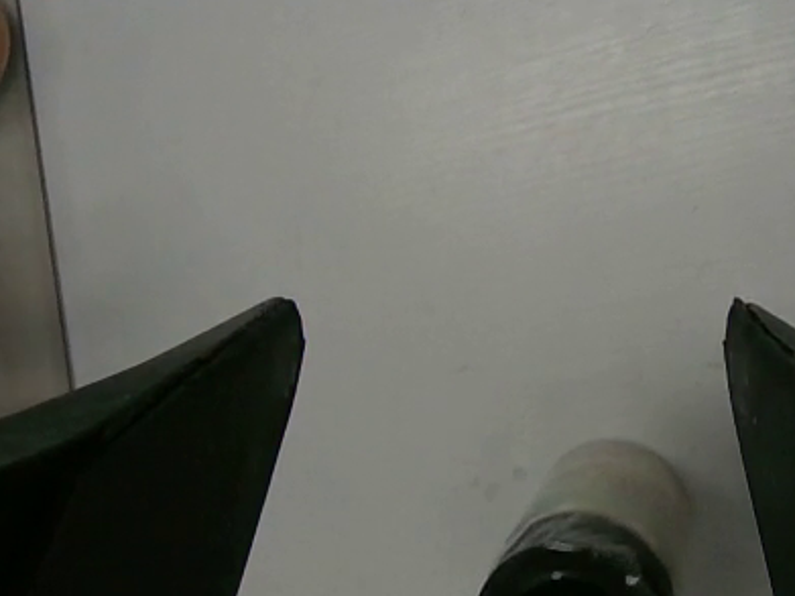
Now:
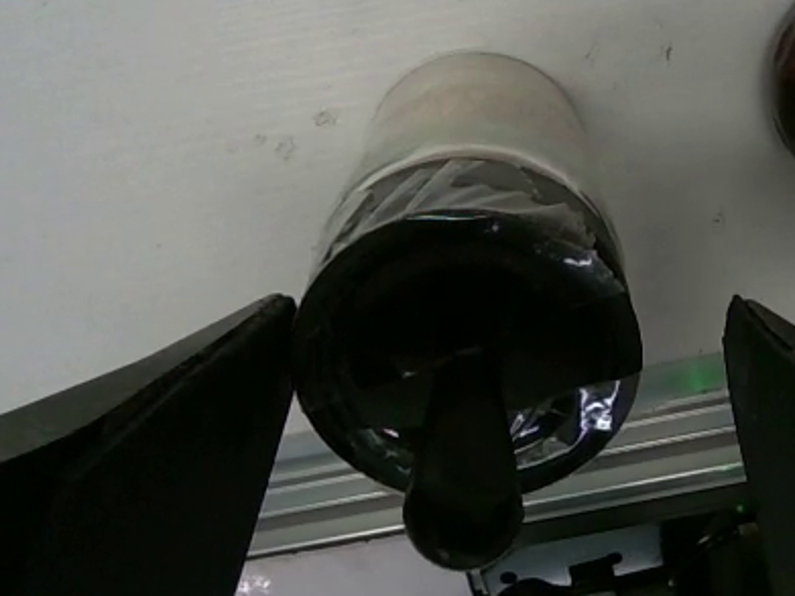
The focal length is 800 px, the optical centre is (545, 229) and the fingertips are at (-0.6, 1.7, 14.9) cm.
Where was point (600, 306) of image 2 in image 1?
out of view
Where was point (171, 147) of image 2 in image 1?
[423, 481]
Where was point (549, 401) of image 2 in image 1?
out of view
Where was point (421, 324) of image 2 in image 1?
out of view
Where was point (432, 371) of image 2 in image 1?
out of view
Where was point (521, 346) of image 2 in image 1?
out of view
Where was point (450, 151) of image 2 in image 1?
[578, 508]
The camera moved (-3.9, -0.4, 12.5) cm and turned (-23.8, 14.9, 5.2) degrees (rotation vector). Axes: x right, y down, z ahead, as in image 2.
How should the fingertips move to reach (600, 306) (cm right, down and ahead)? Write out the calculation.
Match in image 1: out of view, so can't triangulate
Estimated depth: about 13.3 cm
Right of the camera = (x - centre x) * depth / focal length = (600 - 545) * 13.3 / 800 = 0.9 cm
Down from the camera = (y - centre y) * depth / focal length = (306 - 229) * 13.3 / 800 = 1.3 cm
Offset = (right, down, depth) - fingertips = (0.9, 1.3, 13.3) - (-0.6, 1.7, 14.9) = (1.5, -0.4, -1.6) cm
Between the fingers? maybe
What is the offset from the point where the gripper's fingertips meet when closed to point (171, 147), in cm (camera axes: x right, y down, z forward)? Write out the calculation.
Match in image 1: (423, 481)
Lens distortion: too large to triangulate
Estimated depth: about 23.0 cm
Right of the camera = (x - centre x) * depth / focal length = (171 - 545) * 23.0 / 800 = -10.8 cm
Down from the camera = (y - centre y) * depth / focal length = (147 - 229) * 23.0 / 800 = -2.4 cm
Offset = (right, down, depth) - fingertips = (-10.8, -2.4, 23.0) - (-0.6, 1.7, 14.9) = (-10.2, -4.1, 8.1) cm
Between the fingers? no
